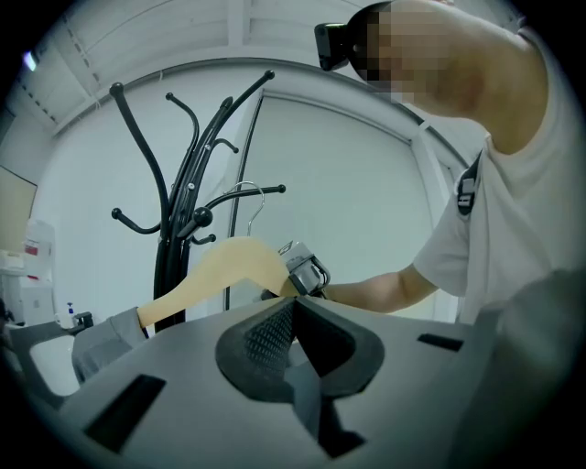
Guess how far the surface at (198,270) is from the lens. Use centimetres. 11.8cm
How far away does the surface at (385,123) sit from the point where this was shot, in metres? 0.983m
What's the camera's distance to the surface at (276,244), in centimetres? 69.0cm
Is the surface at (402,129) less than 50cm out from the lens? nope
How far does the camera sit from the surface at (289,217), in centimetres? 72.5cm
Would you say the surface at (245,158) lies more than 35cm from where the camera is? yep
